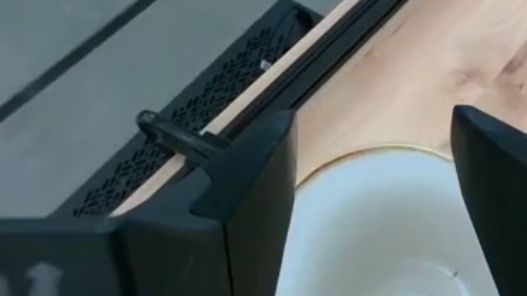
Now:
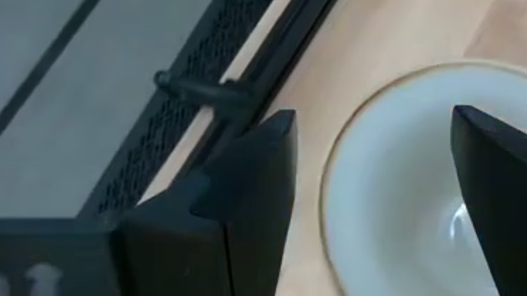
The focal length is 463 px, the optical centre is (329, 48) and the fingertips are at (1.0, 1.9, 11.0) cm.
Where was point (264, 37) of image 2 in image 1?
[251, 99]
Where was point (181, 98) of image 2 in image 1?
[157, 141]
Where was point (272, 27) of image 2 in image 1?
[260, 93]
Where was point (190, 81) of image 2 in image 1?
[170, 126]
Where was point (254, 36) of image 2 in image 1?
[241, 97]
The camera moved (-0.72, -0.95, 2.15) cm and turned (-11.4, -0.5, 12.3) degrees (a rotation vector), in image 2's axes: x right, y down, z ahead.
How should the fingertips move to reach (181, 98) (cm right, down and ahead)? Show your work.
Same point in image 1: (157, 141)
Lens distortion: small
Corrected for the turn = (157, 141) rotated by (11.4, 0.5, -12.3) degrees = (179, 81)
Disparity in y = 81 − 98 = -17 px
Pixels from centre = 81 − 48 = 33 px
Depth = (focal length × move down − pixels from centre × move ahead) ÷ disparity = (463 × (-0.95) − 33 × 2.15) ÷ (-17) = (-439.85 − 70.95) ÷ (-17) = -510.8 ÷ (-17) = 30.0 cm
Right of the camera = (x − centre x) × depth ÷ focal length = (181 − 329) × 30.0 ÷ 463 = -9.6 cm
Down from the camera = (y − centre y) × depth ÷ focal length = (98 − 48) × 30.0 ÷ 463 = 3.2 cm
Offset = (right, down, depth) − fingertips = (-9.6, 3.2, 30.0) − (1.0, 1.9, 11.0) = (-10.6, 1.3, 19.0) cm
Is that point where the fingertips would close? no
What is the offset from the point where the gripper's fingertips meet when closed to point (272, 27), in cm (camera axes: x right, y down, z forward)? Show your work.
Same point in image 1: (260, 93)
Lens distortion: small
Corrected for the turn = (260, 93) rotated by (11.4, 0.5, -12.3) degrees = (266, 15)
Disparity in y = 15 − 27 = -12 px
Pixels from centre = 15 − 48 = -33 px
Depth = (focal length × move down − pixels from centre × move ahead) ÷ disparity = (463 × (-0.95) − (-33) × 2.15) ÷ (-12) = (-439.85 − (-70.95)) ÷ (-12) = -368.9 ÷ (-12) = 30.7 cm
Right of the camera = (x − centre x) × depth ÷ focal length = (272 − 329) × 30.7 ÷ 463 = -3.8 cm
Down from the camera = (y − centre y) × depth ÷ focal length = (27 − 48) × 30.7 ÷ 463 = -1.4 cm
Offset = (right, down, depth) − fingertips = (-3.8, -1.4, 30.7) − (1.0, 1.9, 11.0) = (-4.8, -3.3, 19.7) cm
Is that point where the fingertips would close? no
